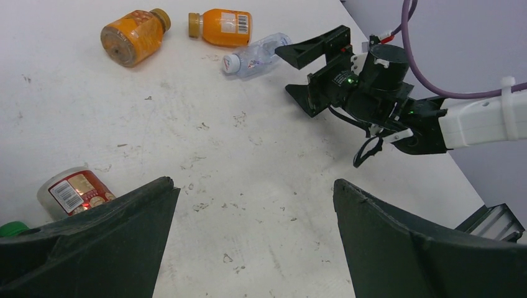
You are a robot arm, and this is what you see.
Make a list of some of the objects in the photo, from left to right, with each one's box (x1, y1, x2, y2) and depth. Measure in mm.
- clear plastic bottle: [37, 166, 116, 220], 280 mm
- orange plastic bottle: [101, 9, 171, 67], 392 mm
- orange plastic bottle: [188, 9, 252, 47], 492 mm
- clear plastic bottle: [222, 33, 291, 78], 523 mm

